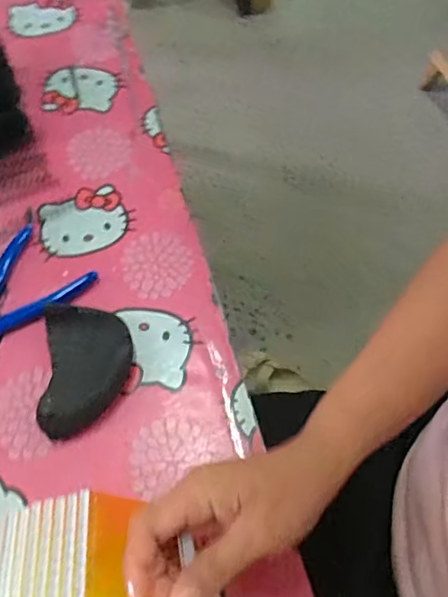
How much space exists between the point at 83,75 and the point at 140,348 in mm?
341

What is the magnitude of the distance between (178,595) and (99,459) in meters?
0.150

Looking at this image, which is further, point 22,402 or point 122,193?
point 122,193

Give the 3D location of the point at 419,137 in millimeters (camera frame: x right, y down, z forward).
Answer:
(604, -498, 1662)

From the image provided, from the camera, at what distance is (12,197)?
20.93 inches

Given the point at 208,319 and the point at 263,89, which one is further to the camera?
the point at 263,89

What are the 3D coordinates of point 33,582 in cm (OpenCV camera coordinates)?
(-10.2, 15.3, 31.3)

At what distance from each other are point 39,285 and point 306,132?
1.379 m

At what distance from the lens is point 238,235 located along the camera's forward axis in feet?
4.979

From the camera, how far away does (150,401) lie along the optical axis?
0.436 meters

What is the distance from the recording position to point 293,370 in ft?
4.317

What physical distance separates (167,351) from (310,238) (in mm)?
1170

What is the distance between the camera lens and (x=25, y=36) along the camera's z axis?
645 millimetres

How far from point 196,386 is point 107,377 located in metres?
0.069

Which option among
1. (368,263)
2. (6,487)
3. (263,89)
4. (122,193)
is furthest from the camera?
(263,89)

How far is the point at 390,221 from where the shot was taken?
159.5cm

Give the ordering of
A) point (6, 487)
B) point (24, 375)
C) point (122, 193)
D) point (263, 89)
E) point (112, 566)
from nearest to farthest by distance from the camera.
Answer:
point (112, 566) < point (6, 487) < point (24, 375) < point (122, 193) < point (263, 89)

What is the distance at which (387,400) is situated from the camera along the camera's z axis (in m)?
0.342

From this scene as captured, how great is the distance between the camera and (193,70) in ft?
5.923

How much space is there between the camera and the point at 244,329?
1.367 metres

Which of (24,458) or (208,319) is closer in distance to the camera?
(24,458)

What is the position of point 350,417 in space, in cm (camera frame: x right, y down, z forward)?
(7.6, 7.1, 33.3)

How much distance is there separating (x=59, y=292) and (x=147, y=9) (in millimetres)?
1984
